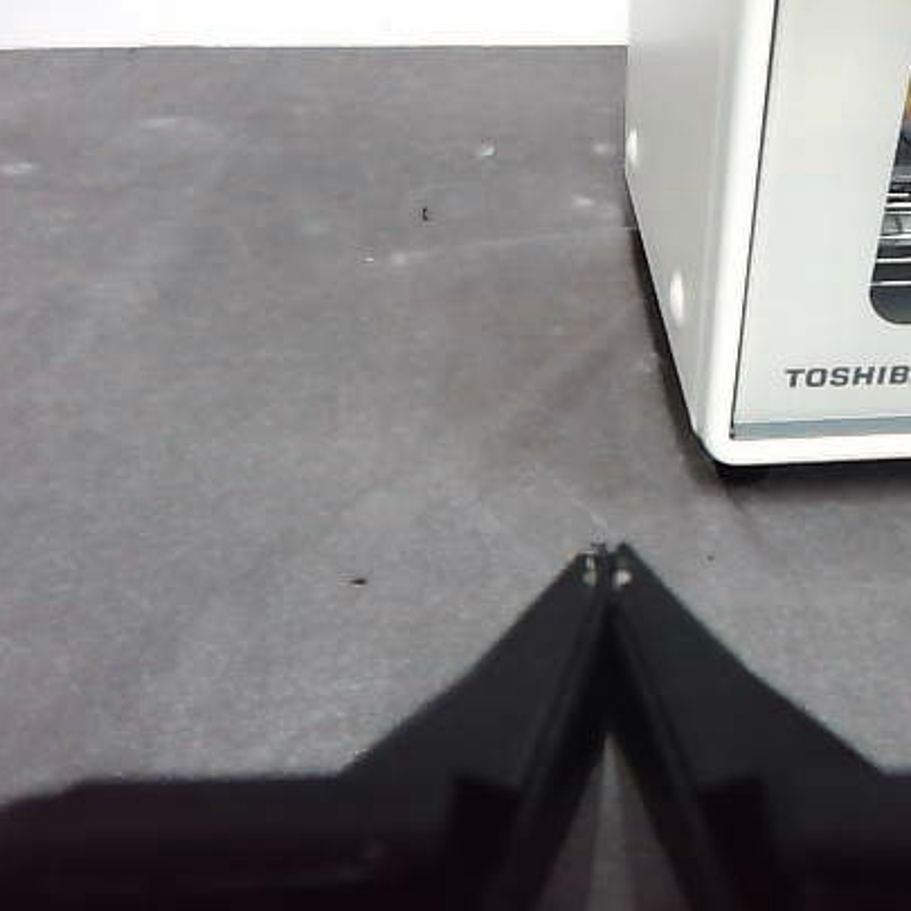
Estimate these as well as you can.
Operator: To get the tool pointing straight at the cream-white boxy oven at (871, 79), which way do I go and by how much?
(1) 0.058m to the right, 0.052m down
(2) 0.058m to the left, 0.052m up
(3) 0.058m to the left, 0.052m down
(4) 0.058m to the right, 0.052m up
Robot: (4) 0.058m to the right, 0.052m up
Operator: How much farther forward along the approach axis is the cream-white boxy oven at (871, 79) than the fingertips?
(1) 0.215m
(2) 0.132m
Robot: (2) 0.132m
